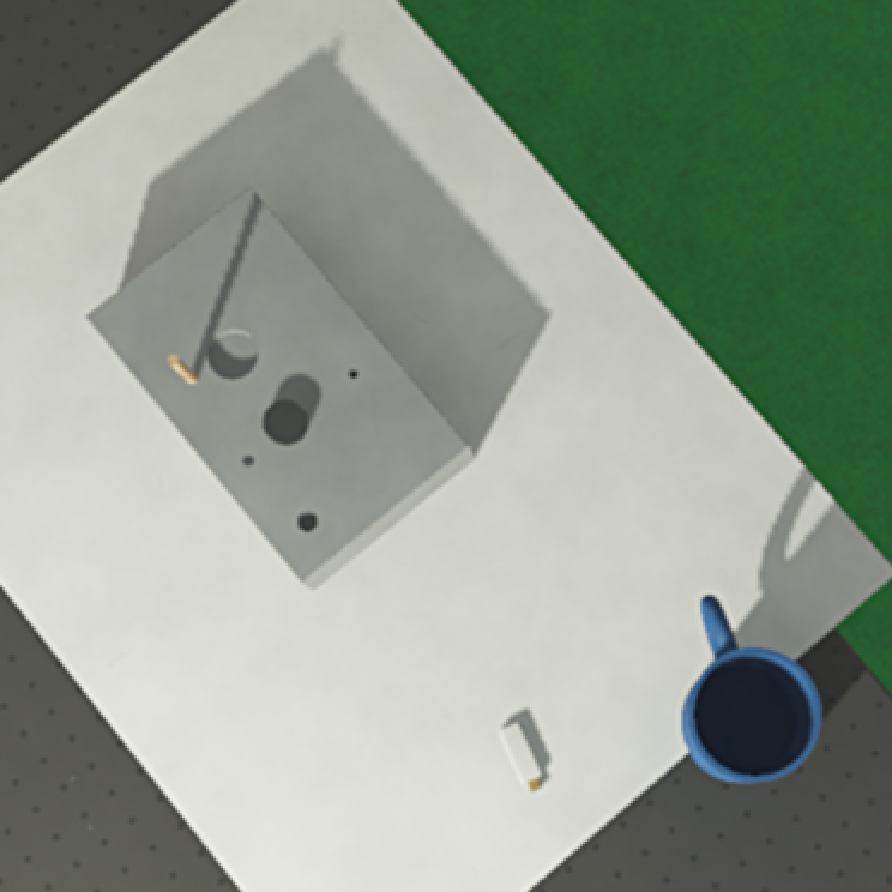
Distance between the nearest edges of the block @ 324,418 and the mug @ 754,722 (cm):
16.1
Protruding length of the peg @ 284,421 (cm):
0.8
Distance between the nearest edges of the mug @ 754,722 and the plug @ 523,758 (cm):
8.4
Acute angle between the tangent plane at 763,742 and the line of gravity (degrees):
90
